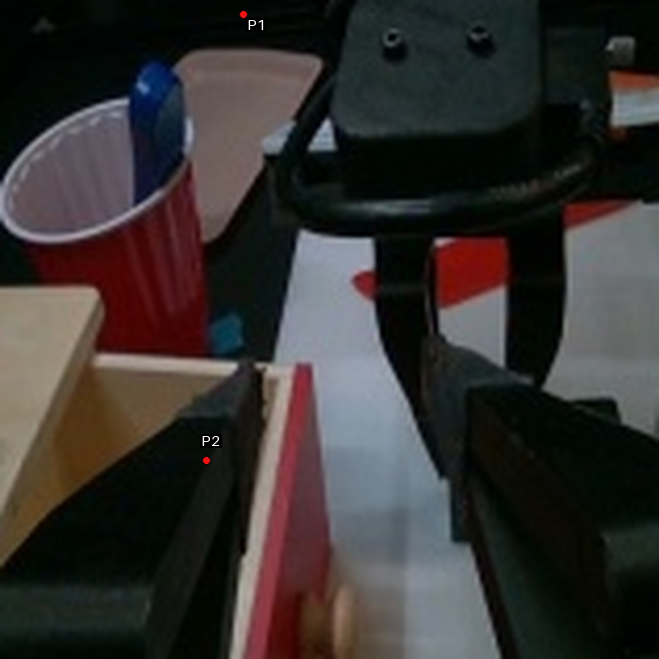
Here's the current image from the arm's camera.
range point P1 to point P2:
25 inches
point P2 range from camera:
4 inches
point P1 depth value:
26 inches
